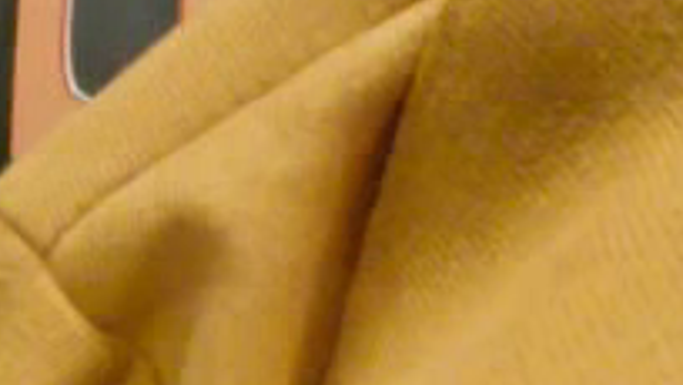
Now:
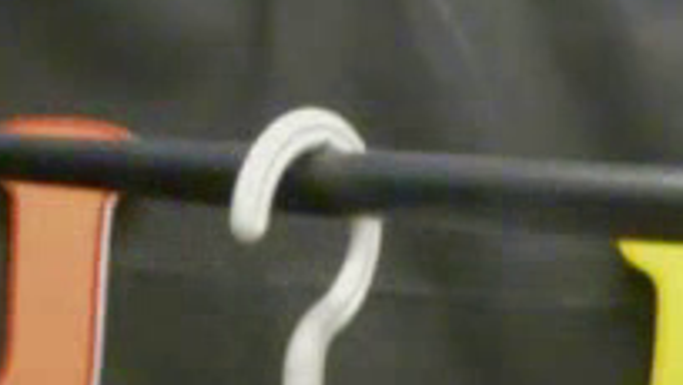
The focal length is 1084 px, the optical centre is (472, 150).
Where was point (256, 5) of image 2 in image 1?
out of view
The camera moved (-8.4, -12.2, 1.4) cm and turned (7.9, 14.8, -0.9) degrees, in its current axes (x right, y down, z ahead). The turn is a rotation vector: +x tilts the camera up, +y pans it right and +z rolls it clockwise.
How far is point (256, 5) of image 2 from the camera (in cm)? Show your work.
Match in image 1: out of view, so can't triangulate
Depth ≈ 66.7 cm
